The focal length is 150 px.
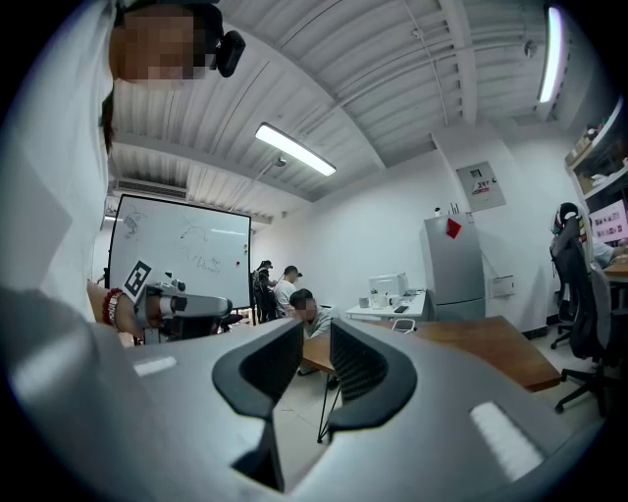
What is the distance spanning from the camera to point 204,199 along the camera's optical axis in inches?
117.15

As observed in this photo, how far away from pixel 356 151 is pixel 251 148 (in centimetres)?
162.7

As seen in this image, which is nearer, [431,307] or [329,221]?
[431,307]

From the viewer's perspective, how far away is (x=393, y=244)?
2042 millimetres

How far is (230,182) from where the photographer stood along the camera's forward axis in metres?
2.594

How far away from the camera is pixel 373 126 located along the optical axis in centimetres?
162.7

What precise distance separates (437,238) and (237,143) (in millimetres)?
2737

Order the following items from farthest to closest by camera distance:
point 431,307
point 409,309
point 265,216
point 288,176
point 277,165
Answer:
point 265,216 > point 288,176 > point 277,165 > point 431,307 > point 409,309

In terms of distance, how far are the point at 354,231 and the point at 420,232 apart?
1.114 m

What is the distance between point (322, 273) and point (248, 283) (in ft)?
5.894

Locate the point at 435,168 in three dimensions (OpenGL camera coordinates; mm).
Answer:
(1721, 1149, -1669)

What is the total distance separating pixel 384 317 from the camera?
3.511 feet

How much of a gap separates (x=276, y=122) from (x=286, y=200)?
2164mm

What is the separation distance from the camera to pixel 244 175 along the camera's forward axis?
7.134 feet

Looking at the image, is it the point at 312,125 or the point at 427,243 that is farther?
the point at 312,125

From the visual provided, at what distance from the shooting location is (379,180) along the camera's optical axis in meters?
2.296

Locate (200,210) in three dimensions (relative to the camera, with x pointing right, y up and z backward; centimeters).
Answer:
(-102.4, 32.1, -108.6)

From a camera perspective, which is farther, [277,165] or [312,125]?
[277,165]

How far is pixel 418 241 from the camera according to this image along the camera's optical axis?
1.798 m

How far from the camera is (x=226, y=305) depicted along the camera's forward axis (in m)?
0.185

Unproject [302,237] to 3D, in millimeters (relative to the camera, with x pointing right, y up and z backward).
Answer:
(-343, 214, -3494)

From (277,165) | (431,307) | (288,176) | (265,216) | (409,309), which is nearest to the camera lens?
(409,309)

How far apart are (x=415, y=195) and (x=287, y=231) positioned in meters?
3.053
